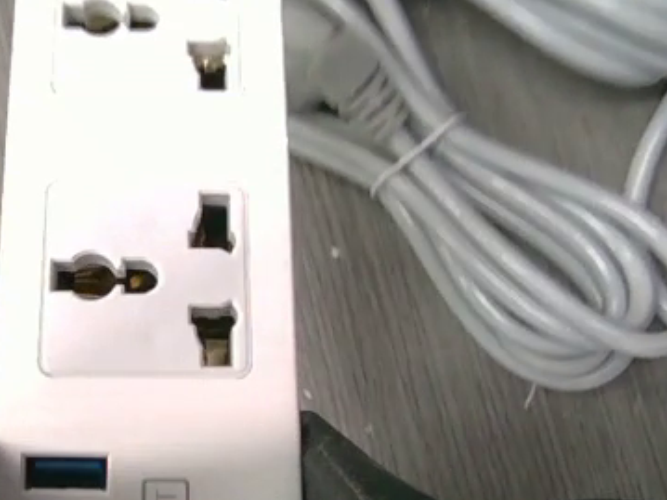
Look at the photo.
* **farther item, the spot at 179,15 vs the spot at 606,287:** spot at 606,287
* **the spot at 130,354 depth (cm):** 12
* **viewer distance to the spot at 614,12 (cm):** 24
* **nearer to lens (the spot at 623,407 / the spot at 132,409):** spot at 132,409
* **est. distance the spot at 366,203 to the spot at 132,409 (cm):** 17
